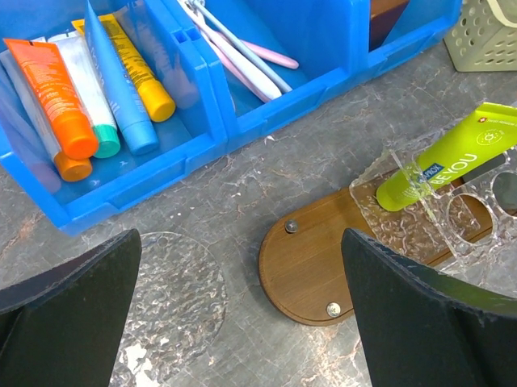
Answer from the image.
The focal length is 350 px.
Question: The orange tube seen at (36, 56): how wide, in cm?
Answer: 3.2 centimeters.

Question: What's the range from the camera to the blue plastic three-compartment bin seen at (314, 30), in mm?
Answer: 346 millimeters.

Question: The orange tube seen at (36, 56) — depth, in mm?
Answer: 321 millimeters.

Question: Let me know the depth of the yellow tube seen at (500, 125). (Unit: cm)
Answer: 20.0 centimeters.

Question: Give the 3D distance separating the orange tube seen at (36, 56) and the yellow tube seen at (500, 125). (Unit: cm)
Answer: 37.2 centimeters.

